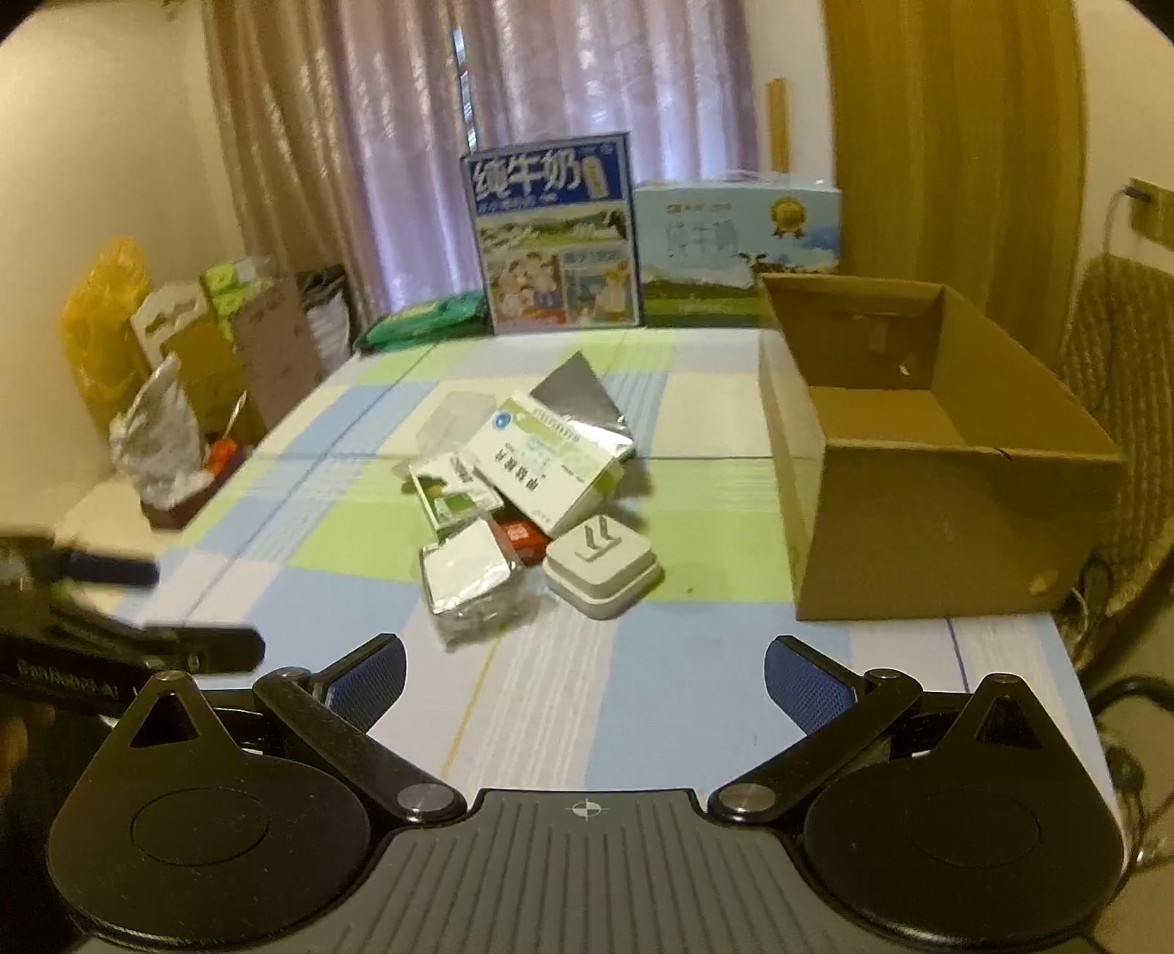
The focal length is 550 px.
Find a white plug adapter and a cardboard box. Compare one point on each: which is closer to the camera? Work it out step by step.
White plug adapter: pixel (601, 564), depth: about 35.5 cm
Cardboard box: pixel (947, 478), depth: about 24.5 cm
Comparison: 24.5 < 35.5
Answer: cardboard box
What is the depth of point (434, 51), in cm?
118.3
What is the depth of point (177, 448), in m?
1.056
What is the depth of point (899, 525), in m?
0.270
